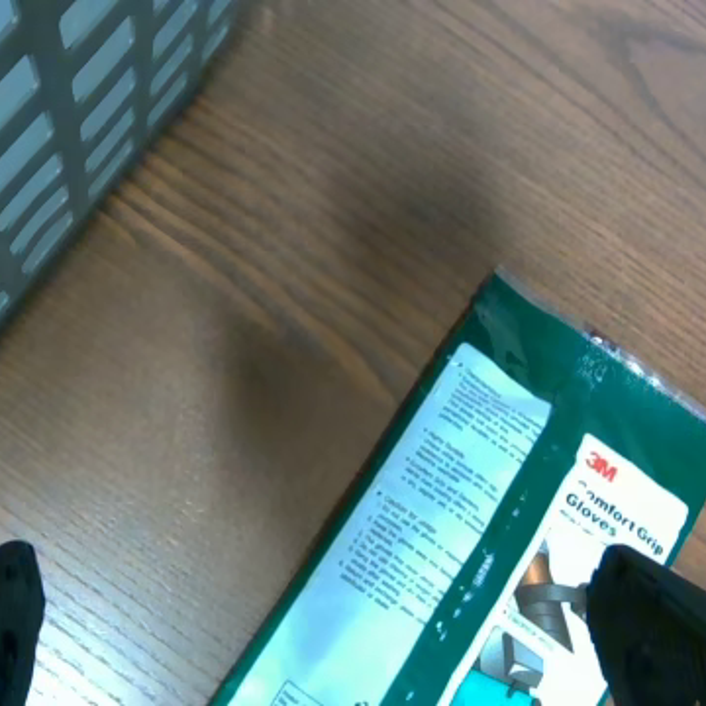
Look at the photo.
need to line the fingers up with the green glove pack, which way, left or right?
Right, judging by the image.
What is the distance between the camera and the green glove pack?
Looks like 0.280 metres.
